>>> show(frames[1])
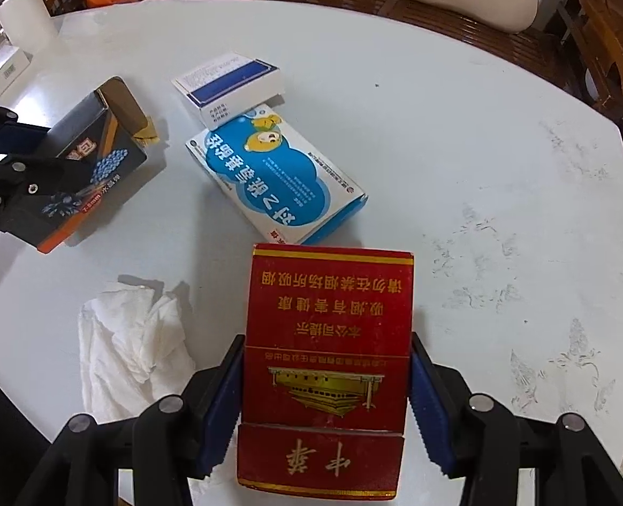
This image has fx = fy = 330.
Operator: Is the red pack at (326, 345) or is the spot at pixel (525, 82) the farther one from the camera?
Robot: The spot at pixel (525, 82)
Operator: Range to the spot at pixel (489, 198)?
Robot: 20.5 centimeters
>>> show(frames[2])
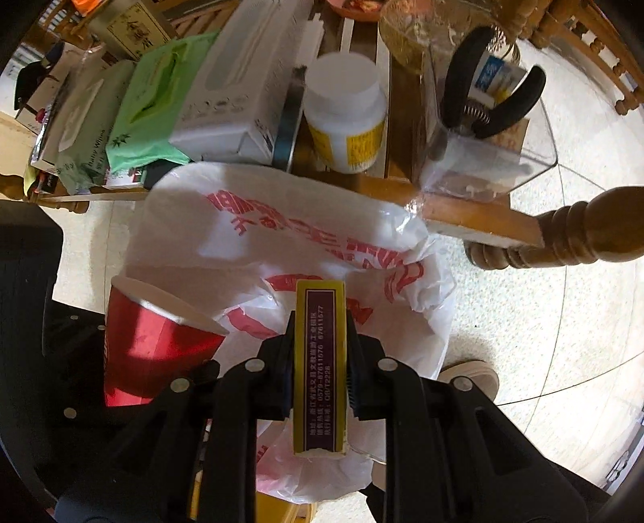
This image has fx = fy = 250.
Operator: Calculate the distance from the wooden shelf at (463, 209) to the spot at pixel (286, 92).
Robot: 17.5 centimeters
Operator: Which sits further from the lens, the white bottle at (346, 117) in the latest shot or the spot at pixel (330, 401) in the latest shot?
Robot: The white bottle at (346, 117) in the latest shot
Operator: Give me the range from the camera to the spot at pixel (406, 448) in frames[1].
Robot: 15.0 centimeters
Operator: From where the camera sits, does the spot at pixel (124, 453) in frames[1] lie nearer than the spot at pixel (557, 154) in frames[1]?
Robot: Yes
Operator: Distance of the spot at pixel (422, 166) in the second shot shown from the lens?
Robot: 15.4 centimeters
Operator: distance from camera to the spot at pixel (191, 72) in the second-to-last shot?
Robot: 22.9 centimeters
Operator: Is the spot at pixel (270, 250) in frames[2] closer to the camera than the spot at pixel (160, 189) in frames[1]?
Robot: No
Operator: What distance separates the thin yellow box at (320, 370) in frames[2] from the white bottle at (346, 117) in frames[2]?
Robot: 11.9 centimeters
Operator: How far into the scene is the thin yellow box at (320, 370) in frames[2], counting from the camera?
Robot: 8.3 centimeters
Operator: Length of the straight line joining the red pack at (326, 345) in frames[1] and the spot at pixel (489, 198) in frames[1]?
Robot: 17.0 centimeters
